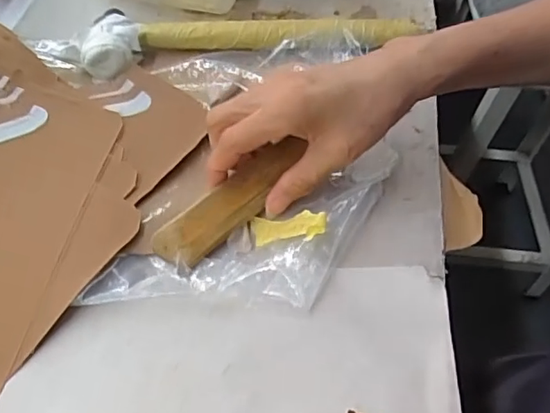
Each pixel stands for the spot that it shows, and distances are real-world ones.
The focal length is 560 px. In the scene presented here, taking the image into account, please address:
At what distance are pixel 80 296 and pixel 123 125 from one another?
0.137m

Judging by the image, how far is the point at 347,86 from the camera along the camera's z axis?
33.2 centimetres

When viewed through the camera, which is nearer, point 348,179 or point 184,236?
point 184,236

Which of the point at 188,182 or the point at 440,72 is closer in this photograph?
the point at 440,72

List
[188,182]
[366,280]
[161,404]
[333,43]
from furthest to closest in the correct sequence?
[333,43]
[188,182]
[366,280]
[161,404]

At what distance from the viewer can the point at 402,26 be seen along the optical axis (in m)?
0.478

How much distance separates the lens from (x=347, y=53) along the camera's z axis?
44.8 cm

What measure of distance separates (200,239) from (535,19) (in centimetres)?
25.2

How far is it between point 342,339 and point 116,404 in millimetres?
126

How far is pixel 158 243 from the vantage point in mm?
333

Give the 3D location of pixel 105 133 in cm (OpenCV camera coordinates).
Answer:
(-12.2, -5.2, 38.8)

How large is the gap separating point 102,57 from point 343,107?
204 mm

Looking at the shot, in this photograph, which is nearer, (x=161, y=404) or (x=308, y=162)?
(x=161, y=404)

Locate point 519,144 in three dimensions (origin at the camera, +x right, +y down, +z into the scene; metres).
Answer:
(0.562, -0.143, 1.336)

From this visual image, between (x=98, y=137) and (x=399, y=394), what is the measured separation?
0.256 meters

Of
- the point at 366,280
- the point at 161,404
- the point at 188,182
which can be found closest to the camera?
the point at 161,404

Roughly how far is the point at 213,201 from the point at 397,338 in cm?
13.5

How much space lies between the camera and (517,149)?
1.343 metres

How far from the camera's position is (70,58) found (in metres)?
0.432

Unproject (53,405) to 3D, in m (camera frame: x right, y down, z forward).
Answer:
(-0.114, 0.102, 0.279)

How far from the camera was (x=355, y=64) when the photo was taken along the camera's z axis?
345 millimetres

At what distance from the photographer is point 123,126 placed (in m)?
0.394

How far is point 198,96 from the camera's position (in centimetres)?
42.4
